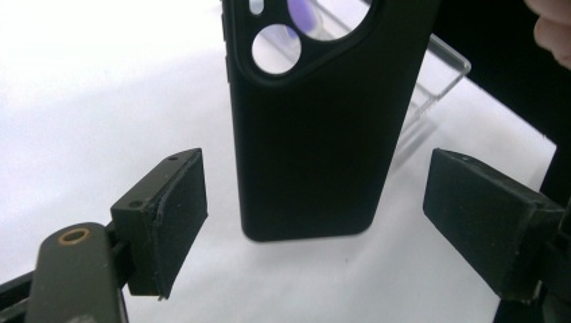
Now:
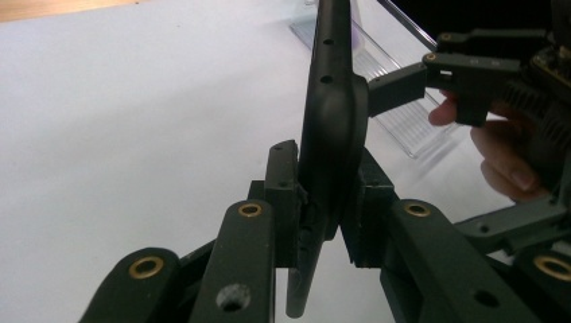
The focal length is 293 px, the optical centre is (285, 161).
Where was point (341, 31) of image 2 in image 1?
moved
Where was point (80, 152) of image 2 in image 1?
out of view
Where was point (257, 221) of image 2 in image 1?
on the gripper
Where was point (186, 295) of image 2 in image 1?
on the gripper
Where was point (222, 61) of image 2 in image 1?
[149, 49]
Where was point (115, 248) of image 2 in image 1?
out of view
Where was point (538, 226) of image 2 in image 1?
moved
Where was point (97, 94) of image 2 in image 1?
out of view
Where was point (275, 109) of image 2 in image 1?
[215, 101]
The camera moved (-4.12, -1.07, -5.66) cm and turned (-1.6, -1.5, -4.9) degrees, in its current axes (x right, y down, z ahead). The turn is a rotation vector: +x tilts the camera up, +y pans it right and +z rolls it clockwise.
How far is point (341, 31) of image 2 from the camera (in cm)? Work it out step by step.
In image 1: it moved, so can't triangulate
Depth: about 9.3 cm
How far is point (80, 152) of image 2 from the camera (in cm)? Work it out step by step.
In image 1: out of view, so can't triangulate
Depth: about 24.0 cm
